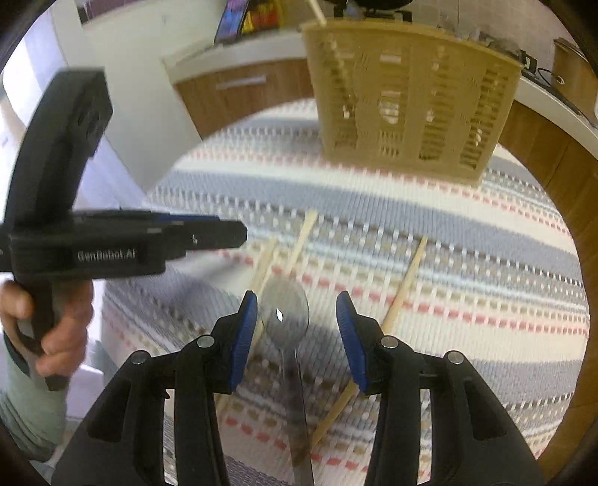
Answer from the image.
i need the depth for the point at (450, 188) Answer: Roughly 19.6 centimeters.
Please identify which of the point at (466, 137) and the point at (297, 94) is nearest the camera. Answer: The point at (466, 137).
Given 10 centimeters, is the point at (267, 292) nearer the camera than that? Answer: No.
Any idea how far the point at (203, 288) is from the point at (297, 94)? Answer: Roughly 44.2 centimeters.
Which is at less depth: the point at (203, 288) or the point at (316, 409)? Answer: The point at (316, 409).
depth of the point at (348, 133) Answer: Roughly 20.0 centimeters.
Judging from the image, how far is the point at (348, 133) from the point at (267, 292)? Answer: Roughly 16.3 centimeters.
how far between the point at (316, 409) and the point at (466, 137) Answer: Roughly 25.3 centimeters.
